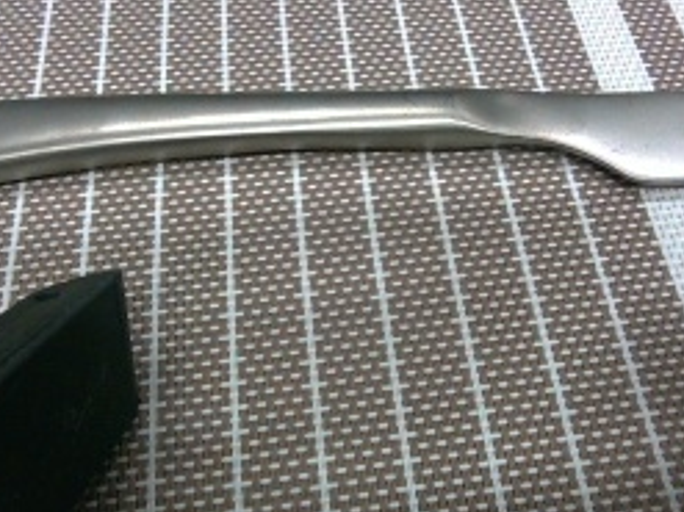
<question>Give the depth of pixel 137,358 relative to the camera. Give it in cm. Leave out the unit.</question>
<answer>10</answer>
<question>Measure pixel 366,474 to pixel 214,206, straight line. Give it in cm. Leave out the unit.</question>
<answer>5</answer>
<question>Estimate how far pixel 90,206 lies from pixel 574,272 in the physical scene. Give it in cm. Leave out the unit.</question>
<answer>9</answer>
